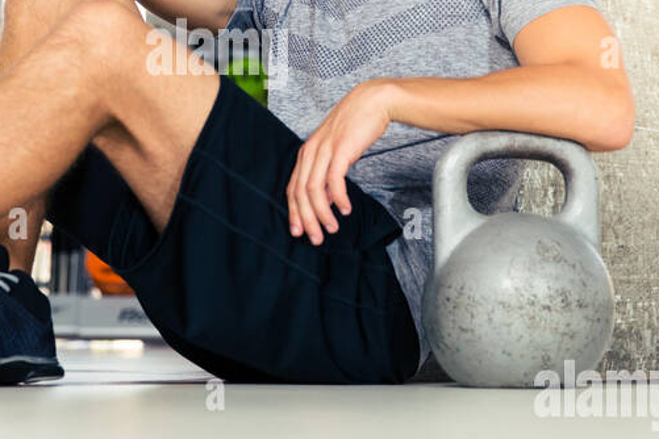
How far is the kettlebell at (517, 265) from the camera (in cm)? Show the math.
Edges: (517, 133), (517, 387)
Physical size ≈ 30.6 cm
Size in the image = 387 - 133 = 254 px
Focal length ≈ 1560 px
Depth = focal length * physical size / size in the image = 1560 * 30.6 / 254 = 187.9 cm
